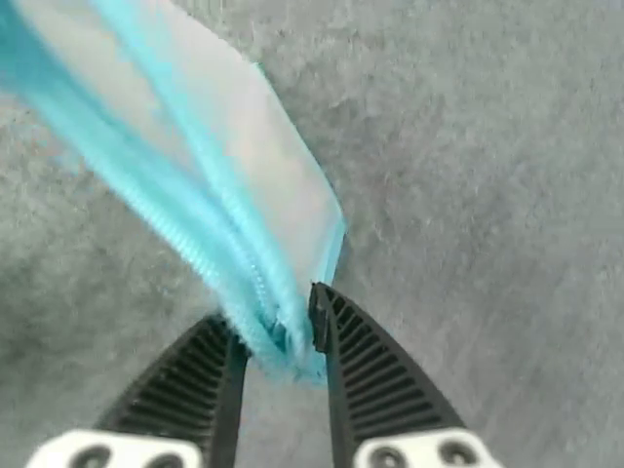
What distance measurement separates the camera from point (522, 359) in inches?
12.51

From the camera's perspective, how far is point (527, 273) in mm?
321

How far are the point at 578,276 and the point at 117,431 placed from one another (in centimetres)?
34.0

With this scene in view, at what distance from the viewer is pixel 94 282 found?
0.885ft

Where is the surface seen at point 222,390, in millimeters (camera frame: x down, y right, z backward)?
(32, -20, -90)

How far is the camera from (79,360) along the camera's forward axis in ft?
0.89

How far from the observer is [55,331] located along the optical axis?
0.27 m

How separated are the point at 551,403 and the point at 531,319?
0.06 m

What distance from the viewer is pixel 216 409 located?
8.5 cm

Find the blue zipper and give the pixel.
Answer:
[219,245]

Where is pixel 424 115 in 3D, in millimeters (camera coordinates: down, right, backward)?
(-83, 72, -309)

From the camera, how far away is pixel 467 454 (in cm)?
7.6

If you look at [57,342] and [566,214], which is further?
[566,214]

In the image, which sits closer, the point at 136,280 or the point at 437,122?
the point at 136,280

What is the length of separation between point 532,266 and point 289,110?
0.679 ft

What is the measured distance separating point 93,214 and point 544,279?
31.1cm

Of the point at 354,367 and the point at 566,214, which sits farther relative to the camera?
the point at 566,214

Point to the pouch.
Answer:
[254, 166]

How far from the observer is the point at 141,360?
275 mm
